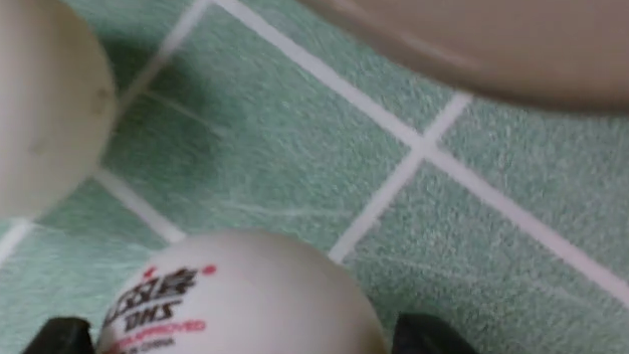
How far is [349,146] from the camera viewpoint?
6.18 inches

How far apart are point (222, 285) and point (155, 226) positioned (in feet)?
0.17

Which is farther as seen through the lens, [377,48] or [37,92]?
[37,92]

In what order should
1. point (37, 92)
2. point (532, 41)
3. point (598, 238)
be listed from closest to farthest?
1. point (532, 41)
2. point (37, 92)
3. point (598, 238)

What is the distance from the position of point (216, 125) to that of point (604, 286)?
68 mm

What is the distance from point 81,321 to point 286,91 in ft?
0.20

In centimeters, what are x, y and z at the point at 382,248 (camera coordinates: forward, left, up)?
(15.4, -1.1, -1.2)

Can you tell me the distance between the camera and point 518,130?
15.5 centimetres

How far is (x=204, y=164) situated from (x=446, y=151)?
1.62 inches

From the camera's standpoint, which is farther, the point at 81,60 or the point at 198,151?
the point at 198,151

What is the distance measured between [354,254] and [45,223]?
5.5 centimetres

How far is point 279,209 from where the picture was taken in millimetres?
156

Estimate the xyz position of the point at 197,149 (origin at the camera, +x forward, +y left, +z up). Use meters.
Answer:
(0.159, 0.021, 0.005)

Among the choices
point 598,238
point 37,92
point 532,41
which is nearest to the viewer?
point 532,41

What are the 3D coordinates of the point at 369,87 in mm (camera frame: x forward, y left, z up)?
(158, -9, 15)

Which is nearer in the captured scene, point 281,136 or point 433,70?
point 433,70

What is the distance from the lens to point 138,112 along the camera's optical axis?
0.529 feet

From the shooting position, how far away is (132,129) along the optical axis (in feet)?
0.53

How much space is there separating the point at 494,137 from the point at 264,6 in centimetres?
4.6

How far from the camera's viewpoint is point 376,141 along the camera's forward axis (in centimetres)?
15.7

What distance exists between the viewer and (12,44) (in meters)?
0.13

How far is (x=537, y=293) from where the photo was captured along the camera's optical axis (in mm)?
151

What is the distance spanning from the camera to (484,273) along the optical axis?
0.15m
